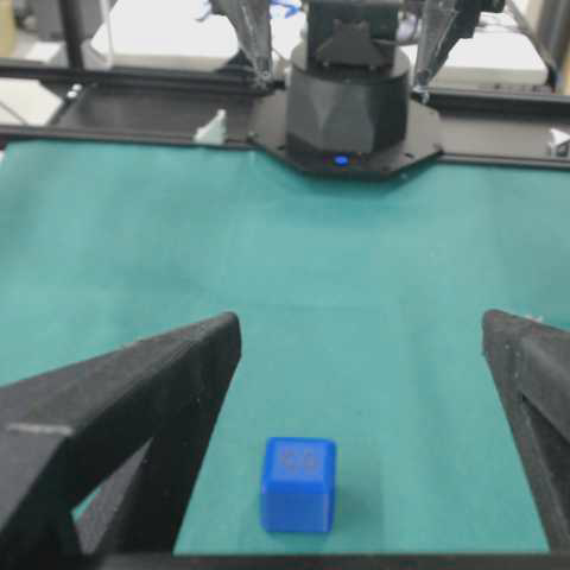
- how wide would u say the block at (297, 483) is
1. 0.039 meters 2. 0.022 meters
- 1.
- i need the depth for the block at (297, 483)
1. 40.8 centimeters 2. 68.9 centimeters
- 1.
